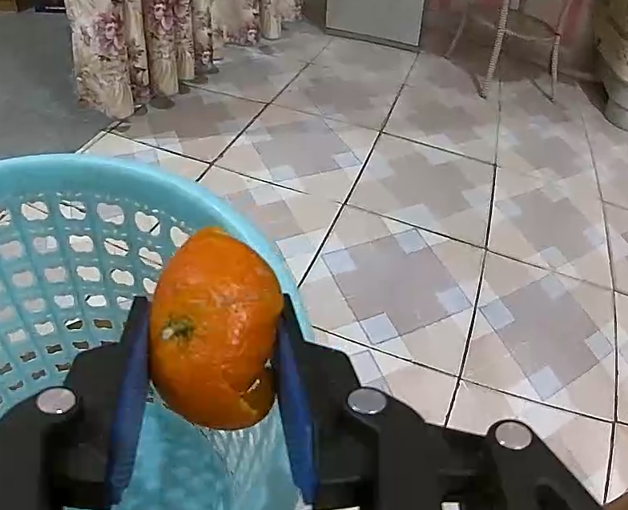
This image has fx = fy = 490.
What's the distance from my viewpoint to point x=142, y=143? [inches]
About 42.9 in
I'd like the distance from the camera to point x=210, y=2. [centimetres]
About 113.3 cm
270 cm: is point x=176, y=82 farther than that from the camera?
No
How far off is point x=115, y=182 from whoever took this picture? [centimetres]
About 23.5 cm
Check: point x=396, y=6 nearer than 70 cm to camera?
No
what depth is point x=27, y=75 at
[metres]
About 1.308 m
